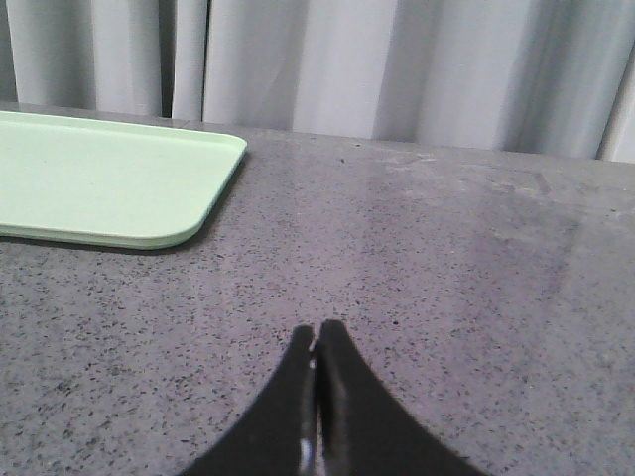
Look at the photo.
For the surface at (168, 96) and the surface at (564, 293), which is farther from the camera?
surface at (168, 96)
Is the surface at (315, 231) in excess of 8 inches from the lens?
Yes.
Range to the surface at (446, 316)? [inches] A rough figure will do. Leave out the unit.
11
Is the surface at (376, 414) or the surface at (579, 102) the nearer one?
surface at (376, 414)
In three-dimensional space, how far apart are the surface at (168, 96) and the surface at (579, 102)? [inches] A rough figure will do. Leave out the unit.
21
For the log: distance between the surface at (591, 129) and the surface at (564, 293)? [inches] A rough figure will do. Leave out the unit.
16
